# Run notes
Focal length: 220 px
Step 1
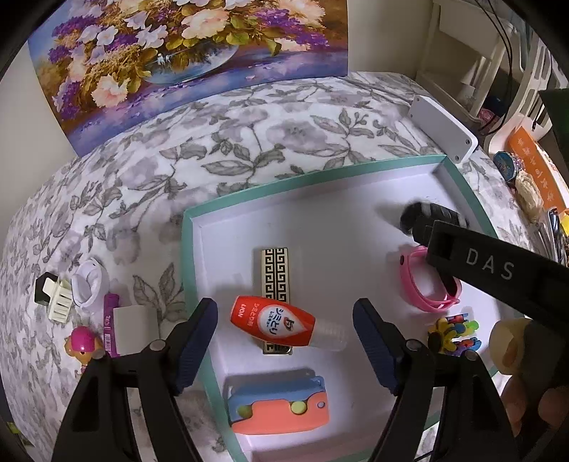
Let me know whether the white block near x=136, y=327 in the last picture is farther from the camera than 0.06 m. yes
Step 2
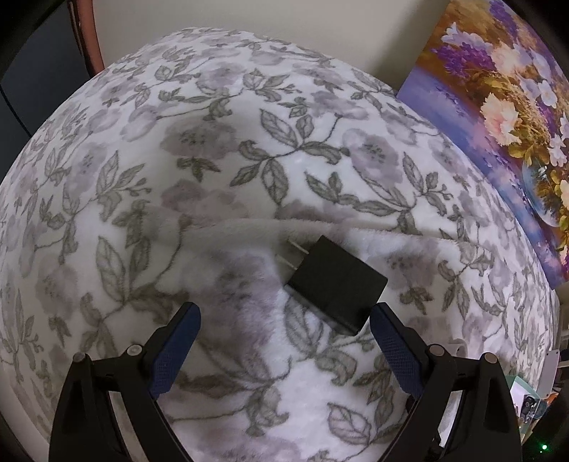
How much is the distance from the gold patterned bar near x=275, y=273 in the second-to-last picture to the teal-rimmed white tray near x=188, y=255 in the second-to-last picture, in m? Roughly 0.07 m.
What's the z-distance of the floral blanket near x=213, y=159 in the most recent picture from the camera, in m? 0.17 m.
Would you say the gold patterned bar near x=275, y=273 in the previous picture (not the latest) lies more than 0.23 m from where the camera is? no
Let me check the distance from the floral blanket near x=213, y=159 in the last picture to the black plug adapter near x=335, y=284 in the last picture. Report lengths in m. Straight line: 0.14 m.
